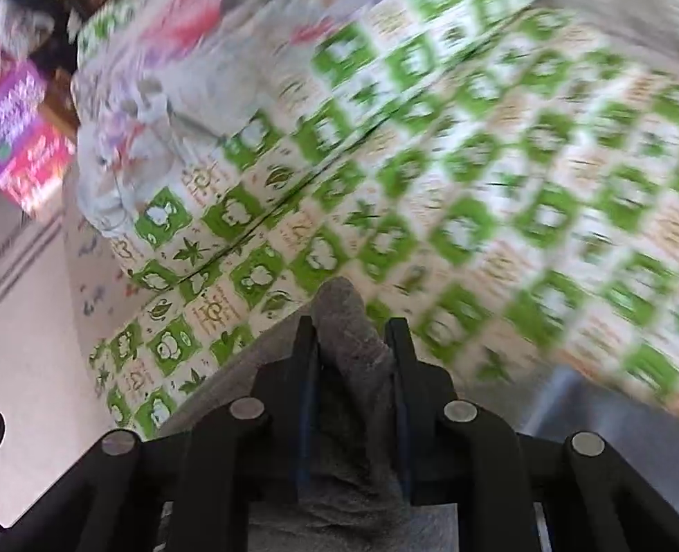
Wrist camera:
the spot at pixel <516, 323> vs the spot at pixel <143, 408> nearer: spot at pixel <516, 323>
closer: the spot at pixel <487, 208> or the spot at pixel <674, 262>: spot at pixel <674, 262>
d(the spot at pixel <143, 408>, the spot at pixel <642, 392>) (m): 0.351
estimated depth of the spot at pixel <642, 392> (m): 0.185
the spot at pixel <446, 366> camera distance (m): 0.248
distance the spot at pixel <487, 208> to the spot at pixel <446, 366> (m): 0.107
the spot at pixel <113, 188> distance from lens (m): 0.267
